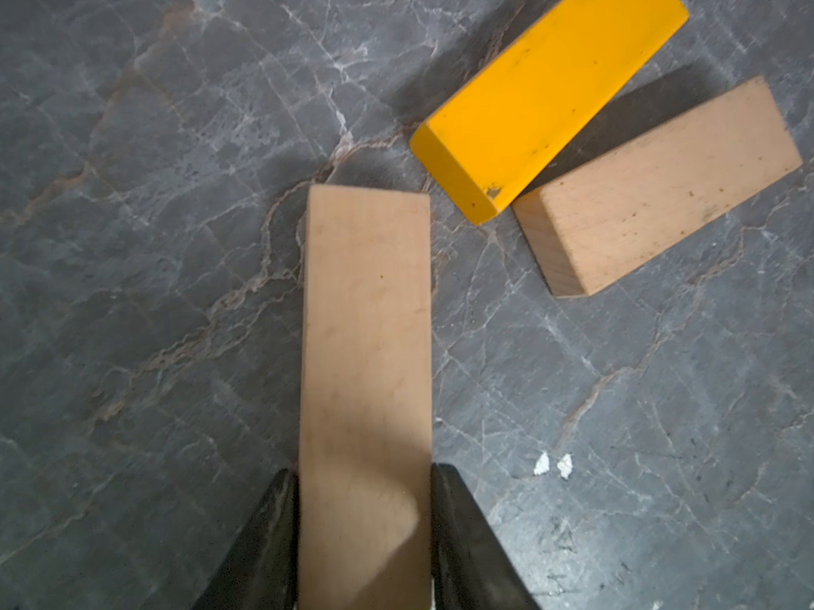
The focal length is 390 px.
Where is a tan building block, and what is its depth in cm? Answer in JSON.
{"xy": [365, 402], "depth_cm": 8.4}
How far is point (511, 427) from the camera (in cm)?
10.6
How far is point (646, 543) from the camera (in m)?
0.110
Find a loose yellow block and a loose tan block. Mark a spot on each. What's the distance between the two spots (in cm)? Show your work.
Loose yellow block: pixel (551, 79), depth ≈ 10.3 cm
Loose tan block: pixel (660, 187), depth ≈ 10.7 cm
Gap across the image ≈ 4.1 cm
Depth gap = 10.7 − 10.3 = 0.4 cm
Total distance = √(gap across the image² + depth gap²) = √(4.1² + 0.4²) = 4.1 cm
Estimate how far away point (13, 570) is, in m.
0.083
